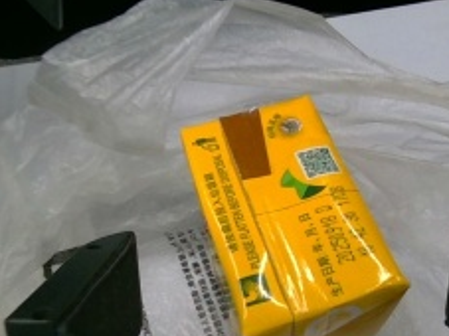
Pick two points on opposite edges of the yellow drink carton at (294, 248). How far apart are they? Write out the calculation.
True span ~ 3.8 cm
Edges: (222, 268), (376, 227)
Span in pixels = sqrt((376 - 222)**2 + (268 - 227)**2) = 159 px
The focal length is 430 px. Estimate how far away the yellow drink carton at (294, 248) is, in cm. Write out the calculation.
Depth = focal length * true span / span in pixels = 430 * 3.8 / 159 = 10.3 cm
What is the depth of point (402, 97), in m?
0.146
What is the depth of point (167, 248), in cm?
21.6
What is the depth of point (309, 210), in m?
0.104
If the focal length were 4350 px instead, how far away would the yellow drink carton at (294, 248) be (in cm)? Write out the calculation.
Depth = focal length * true span / span in pixels = 4350 * 3.8 / 159 = 104.0 cm
